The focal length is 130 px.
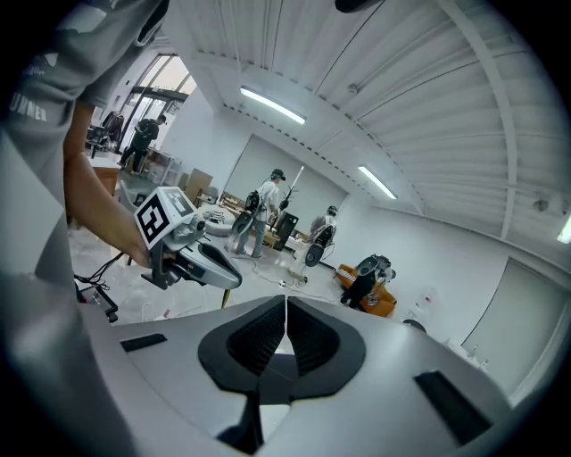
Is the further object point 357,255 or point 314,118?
point 357,255

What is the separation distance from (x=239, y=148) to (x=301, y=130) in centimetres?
167.9

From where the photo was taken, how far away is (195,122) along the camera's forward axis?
8.677 ft

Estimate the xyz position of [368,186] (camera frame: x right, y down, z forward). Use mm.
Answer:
(2386, -1267, 3558)

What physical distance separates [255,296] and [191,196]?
306.6 cm

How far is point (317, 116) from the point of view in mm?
1874

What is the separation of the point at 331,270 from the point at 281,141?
4.290 m

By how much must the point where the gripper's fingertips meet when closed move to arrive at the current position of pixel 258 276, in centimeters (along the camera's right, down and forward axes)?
(-46.3, 69.6, 196.7)

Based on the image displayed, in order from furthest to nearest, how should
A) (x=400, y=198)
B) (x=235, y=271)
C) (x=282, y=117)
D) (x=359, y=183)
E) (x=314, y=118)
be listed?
(x=359, y=183)
(x=400, y=198)
(x=282, y=117)
(x=314, y=118)
(x=235, y=271)

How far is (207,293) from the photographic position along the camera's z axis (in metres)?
1.251

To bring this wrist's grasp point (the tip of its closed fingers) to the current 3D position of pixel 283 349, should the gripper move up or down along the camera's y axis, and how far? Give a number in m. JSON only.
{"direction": "down", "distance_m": 1.146}

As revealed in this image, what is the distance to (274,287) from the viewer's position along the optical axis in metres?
2.001

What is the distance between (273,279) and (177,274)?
7.078ft

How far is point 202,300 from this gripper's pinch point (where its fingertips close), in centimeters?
148.7

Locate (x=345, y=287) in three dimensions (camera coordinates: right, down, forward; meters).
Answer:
(1.636, 1.639, 3.452)

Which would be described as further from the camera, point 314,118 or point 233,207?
point 233,207

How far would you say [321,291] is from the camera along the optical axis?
265.2cm

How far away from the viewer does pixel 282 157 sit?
11.466ft

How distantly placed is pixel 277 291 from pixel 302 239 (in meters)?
2.438

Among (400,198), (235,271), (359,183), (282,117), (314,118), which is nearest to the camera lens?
(235,271)

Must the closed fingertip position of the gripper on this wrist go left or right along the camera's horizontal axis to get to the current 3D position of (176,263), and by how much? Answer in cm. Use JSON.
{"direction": "left", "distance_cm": 16.8}

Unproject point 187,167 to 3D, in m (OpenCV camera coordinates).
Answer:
(-2.699, -1.688, 2.969)

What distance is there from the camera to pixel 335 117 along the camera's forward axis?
1606 millimetres

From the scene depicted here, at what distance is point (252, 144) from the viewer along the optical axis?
3.267 metres

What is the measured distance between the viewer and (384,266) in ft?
6.741

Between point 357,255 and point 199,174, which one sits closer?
point 199,174

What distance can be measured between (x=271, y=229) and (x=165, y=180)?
3104 mm
